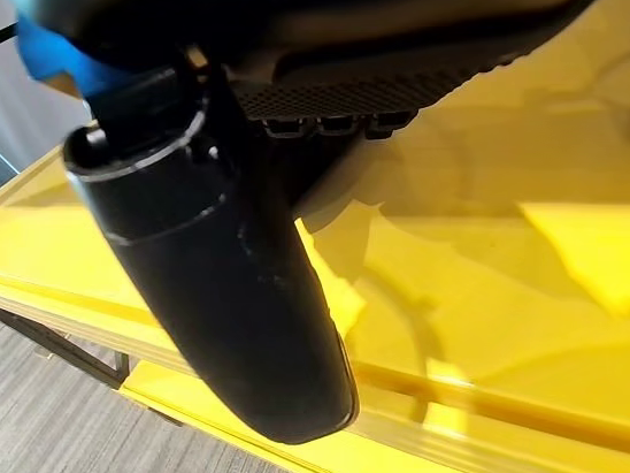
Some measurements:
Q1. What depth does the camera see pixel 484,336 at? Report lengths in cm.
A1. approx. 12 centimeters

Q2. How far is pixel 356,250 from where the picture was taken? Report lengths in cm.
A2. approx. 17 centimeters

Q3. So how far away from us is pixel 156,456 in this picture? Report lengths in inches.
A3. approx. 30 inches

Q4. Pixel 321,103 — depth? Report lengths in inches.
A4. approx. 3 inches

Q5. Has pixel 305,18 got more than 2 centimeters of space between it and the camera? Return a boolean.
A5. true

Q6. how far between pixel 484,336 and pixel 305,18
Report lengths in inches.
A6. approx. 5 inches

